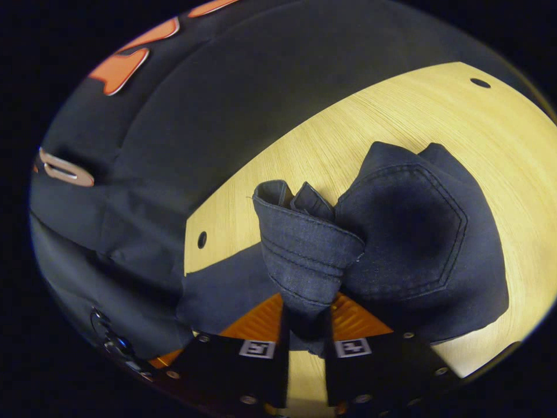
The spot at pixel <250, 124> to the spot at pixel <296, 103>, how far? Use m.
around 0.102 m
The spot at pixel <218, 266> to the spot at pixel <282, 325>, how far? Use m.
around 0.321 m
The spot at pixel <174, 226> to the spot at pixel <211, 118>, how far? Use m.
around 0.484 m
